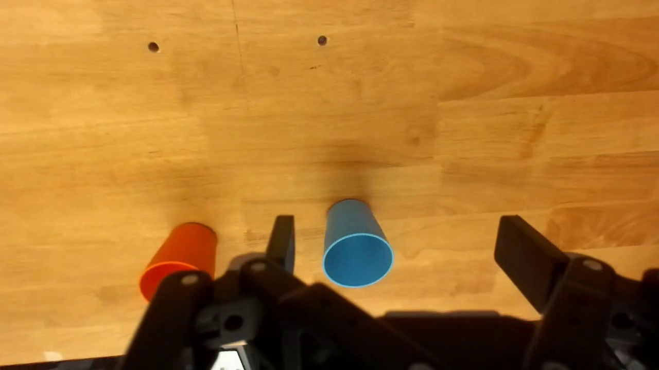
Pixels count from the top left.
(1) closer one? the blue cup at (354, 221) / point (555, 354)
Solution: point (555, 354)
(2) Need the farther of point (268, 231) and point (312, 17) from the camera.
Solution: point (268, 231)
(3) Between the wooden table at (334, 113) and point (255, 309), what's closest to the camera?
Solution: point (255, 309)
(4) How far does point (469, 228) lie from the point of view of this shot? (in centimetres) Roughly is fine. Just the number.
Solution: 50
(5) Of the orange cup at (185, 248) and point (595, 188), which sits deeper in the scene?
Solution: point (595, 188)
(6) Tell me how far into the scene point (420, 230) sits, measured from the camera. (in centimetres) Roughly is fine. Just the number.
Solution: 50
